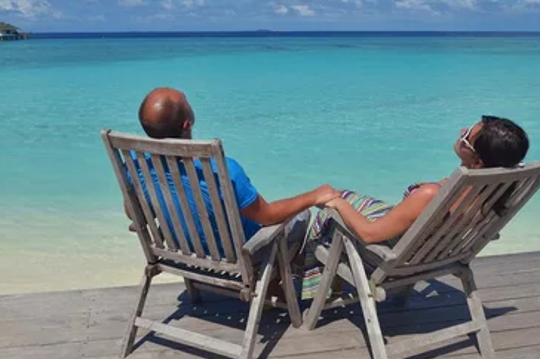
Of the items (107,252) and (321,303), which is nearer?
(321,303)

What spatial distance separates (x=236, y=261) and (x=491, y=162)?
107 cm

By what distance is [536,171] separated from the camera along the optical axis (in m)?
2.73

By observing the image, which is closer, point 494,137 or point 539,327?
point 494,137

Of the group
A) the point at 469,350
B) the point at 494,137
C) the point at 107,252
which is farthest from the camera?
the point at 107,252

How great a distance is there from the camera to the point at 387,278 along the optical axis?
310 cm

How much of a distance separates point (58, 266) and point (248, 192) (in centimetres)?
348

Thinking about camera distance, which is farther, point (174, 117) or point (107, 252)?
point (107, 252)

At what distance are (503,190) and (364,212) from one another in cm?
70

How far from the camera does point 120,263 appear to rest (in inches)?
233

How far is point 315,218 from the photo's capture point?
11.6ft

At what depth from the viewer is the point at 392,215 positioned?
2.97 m

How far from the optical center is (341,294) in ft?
11.9

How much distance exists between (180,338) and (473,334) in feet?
4.50

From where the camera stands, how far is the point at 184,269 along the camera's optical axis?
3.09 metres

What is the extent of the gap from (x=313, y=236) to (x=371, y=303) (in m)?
0.58

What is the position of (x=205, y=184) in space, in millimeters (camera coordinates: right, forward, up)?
(-259, 2877, -21)

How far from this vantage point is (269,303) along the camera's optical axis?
341 cm

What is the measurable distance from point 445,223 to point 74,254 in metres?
4.15

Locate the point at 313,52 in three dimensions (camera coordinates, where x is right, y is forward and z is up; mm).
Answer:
(3492, 57114, 10138)

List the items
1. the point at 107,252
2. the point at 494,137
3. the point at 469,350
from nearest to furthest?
the point at 494,137
the point at 469,350
the point at 107,252

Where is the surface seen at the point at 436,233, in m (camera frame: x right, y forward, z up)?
(0.65, 2.84, -0.21)

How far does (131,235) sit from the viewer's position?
22.0 feet
